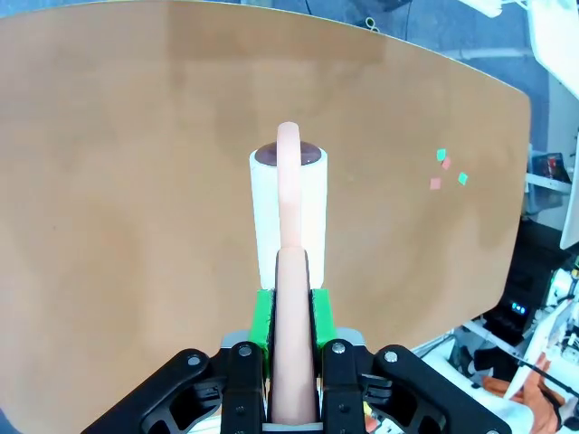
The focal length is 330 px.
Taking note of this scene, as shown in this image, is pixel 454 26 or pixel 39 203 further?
pixel 454 26

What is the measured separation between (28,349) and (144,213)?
256 millimetres

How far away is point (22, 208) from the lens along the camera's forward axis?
0.280 m

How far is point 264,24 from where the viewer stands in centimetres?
34.9

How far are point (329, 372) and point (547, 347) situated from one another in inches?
87.81

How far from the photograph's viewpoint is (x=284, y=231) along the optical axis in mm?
175

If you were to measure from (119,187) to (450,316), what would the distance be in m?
0.722

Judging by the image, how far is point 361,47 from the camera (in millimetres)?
414

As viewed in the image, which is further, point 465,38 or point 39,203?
point 465,38

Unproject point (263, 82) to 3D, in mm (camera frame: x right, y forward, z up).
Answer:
(-31, 370, 167)

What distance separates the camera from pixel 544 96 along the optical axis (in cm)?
224.8

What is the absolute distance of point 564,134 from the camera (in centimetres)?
264.7

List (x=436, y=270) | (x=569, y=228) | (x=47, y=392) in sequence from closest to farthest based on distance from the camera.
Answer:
(x=47, y=392) < (x=436, y=270) < (x=569, y=228)

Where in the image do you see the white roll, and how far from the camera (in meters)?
[312, 215], 0.192 meters

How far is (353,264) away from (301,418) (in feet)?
1.380

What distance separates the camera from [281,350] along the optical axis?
11.7 cm

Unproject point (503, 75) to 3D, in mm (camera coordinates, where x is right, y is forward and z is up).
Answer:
(1586, 1889, 1085)

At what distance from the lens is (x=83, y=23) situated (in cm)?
25.9
